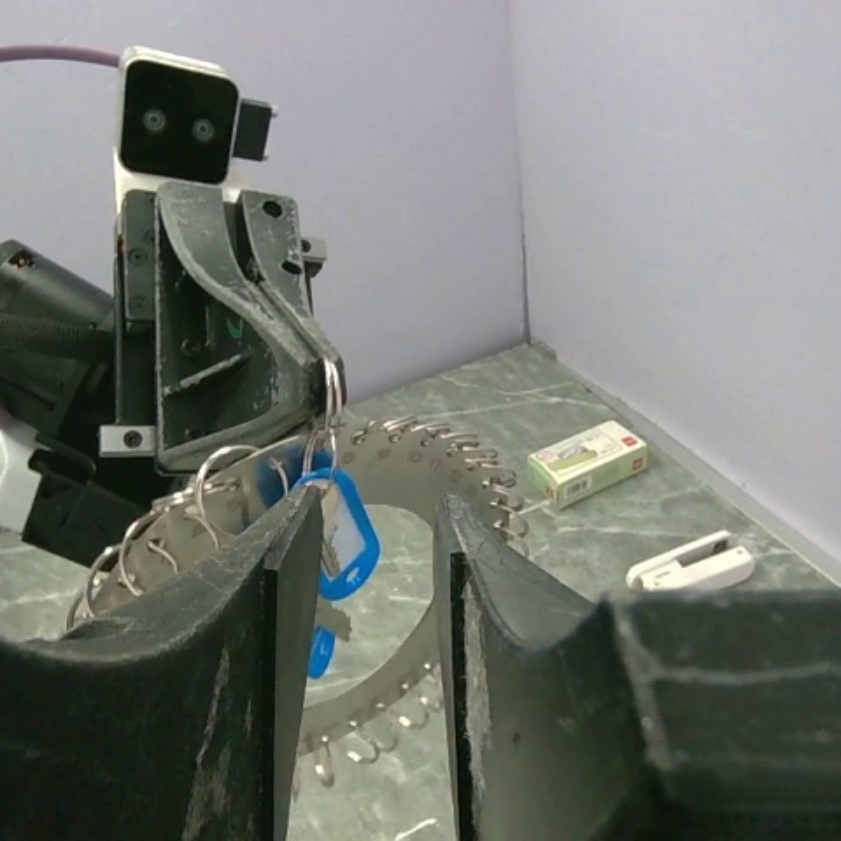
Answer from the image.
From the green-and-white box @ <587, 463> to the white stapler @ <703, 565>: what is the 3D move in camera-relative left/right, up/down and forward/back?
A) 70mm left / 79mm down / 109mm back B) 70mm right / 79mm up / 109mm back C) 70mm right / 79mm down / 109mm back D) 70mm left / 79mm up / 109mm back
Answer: C
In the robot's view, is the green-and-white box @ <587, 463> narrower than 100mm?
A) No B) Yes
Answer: B
